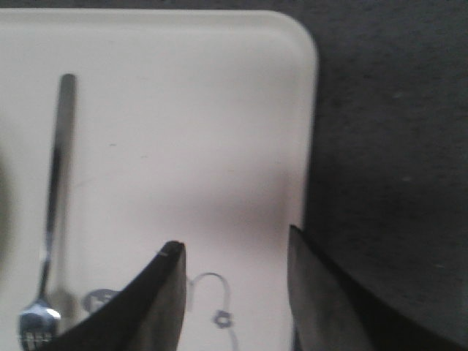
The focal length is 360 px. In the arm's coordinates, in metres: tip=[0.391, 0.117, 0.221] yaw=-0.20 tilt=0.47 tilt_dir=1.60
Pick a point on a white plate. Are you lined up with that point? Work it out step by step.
White plate: at (194, 126)
Spot straight below the gripper: (258, 236)
Error right in the image ≈ -0.038 m
Error up in the image ≈ 0.069 m
Image right, in the arm's axes = (cos(yaw), sin(yaw)) = (cos(-0.20), sin(-0.20)) = (0.980, -0.199)
Image up, in the arm's axes = (-sin(yaw), cos(yaw)) = (0.199, 0.980)
Move = error right × image right + error up × image up = -0.038 × (0.980, -0.199) + 0.069 × (0.199, 0.980) = (-0.024, 0.075) m
Target = tip + move = (0.391, 0.117) + (-0.024, 0.075) = (0.367, 0.192) m
Distance to move = √((-0.024)² + 0.075²) = 0.079 m
Lined up (within 0.02 m)? 0.079 ≥ 0.02, so no
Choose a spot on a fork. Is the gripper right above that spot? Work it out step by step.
Fork: at (38, 328)
Spot straight below the gripper: (258, 236)
Error right in the image ≈ -0.127 m
Error up in the image ≈ -0.048 m
Image right, in the arm's axes = (cos(yaw), sin(yaw)) = (cos(-0.20), sin(-0.20)) = (0.980, -0.199)
Image up, in the arm's axes = (-sin(yaw), cos(yaw)) = (0.199, 0.980)
Move = error right × image right + error up × image up = -0.127 × (0.980, -0.199) + (-0.048) × (0.199, 0.980) = (-0.134, -0.022) m
Target = tip + move = (0.391, 0.117) + (-0.134, -0.022) = (0.257, 0.095) m
Distance to move = √((-0.134)² + (-0.022)²) = 0.136 m
Lined up (within 0.02 m)? 0.136 ≥ 0.02, so no
